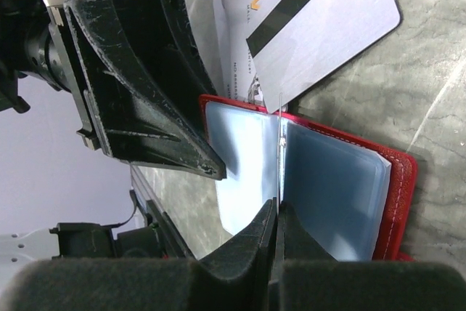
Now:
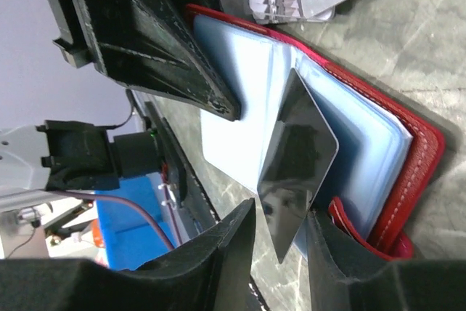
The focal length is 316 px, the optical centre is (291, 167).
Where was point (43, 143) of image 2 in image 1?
[55, 244]
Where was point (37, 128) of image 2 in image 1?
[50, 230]
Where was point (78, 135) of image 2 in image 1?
[86, 234]
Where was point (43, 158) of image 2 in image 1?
[53, 257]
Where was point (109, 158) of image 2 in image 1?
[112, 253]
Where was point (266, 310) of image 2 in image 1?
out of view
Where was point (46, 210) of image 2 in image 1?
out of view
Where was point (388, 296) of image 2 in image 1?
on the gripper
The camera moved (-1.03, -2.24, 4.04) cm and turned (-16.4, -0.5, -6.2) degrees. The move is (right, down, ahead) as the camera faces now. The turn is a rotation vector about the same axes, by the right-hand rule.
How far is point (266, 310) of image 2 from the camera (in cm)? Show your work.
Match in image 1: out of view, so can't triangulate
Estimated depth ≈ 25.6 cm
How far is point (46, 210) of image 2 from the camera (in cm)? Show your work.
Match in image 1: out of view, so can't triangulate
Estimated depth ≈ 88.9 cm
